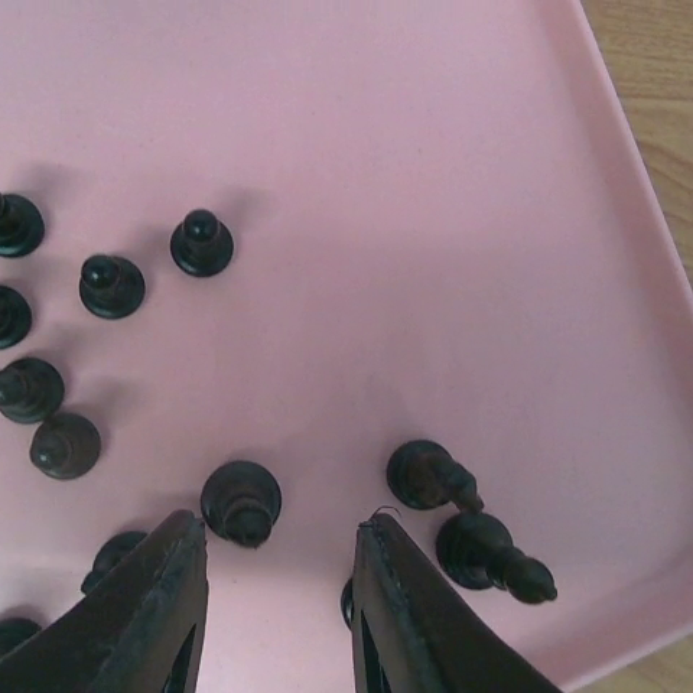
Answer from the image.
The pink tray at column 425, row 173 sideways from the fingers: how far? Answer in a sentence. The left/right gap between the gripper fingers and the pink tray at column 425, row 173 measures 3.7 cm to the right.
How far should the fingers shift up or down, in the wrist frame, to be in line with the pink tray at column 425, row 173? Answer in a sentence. In the wrist camera image, the vertical offset of the pink tray at column 425, row 173 from the gripper's pointing line is 4.7 cm up.
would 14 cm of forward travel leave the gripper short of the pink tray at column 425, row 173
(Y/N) N
